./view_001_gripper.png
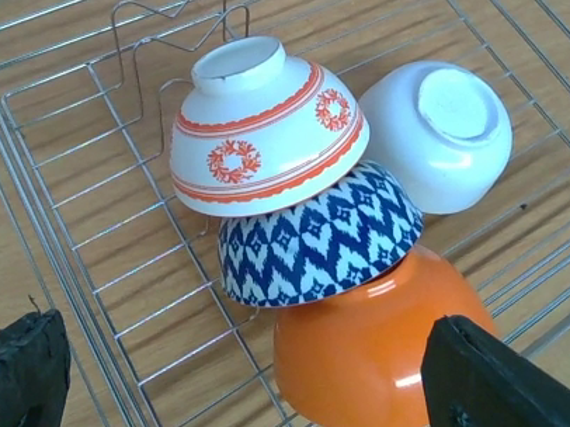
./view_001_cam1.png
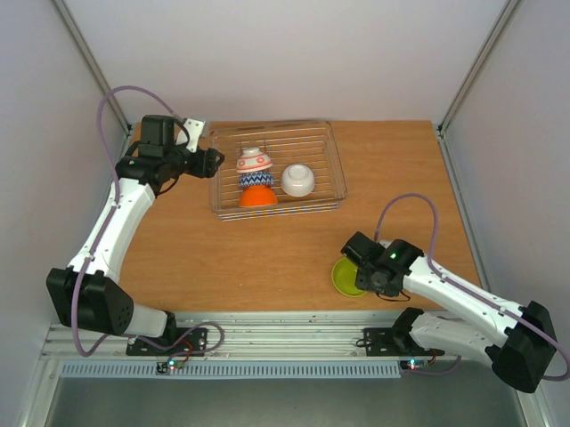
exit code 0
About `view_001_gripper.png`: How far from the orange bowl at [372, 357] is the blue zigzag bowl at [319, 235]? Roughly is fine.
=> 58 mm.
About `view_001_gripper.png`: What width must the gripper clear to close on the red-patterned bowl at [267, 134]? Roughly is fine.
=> 102 mm.
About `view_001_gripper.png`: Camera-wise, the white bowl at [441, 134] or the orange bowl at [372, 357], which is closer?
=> The orange bowl.
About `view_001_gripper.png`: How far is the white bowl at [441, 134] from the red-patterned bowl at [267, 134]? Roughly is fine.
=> 139 mm.
